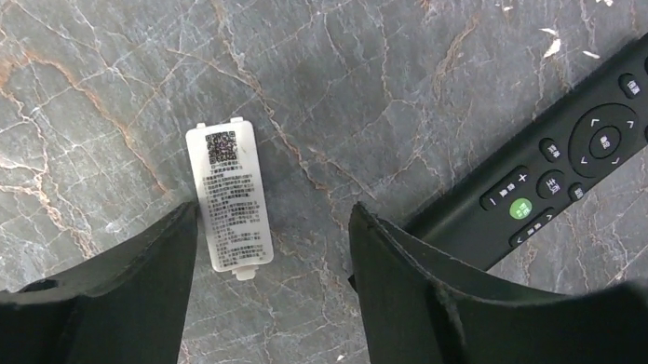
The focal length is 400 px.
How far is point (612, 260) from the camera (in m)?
0.19
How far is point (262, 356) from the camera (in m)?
0.18
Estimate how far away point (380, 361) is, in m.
0.10
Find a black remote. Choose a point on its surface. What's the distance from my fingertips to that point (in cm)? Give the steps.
Where the fingertips would meet: pixel (272, 208), depth ~ 15.0 cm
Black remote: pixel (612, 115), depth ~ 15.0 cm
Ahead = object depth - fingertip depth = 15.0 - 15.0 = 0.0 cm
Right of the fingertips ~ 12.7 cm
Down from the fingertips ~ -3.5 cm
Straight-line distance = sqrt(ahead**2 + right**2 + down**2) = sqrt(0.0**2 + 12.7**2 + (-3.5)**2) = 13.2 cm
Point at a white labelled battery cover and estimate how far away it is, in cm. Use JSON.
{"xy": [222, 148], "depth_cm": 14.6}
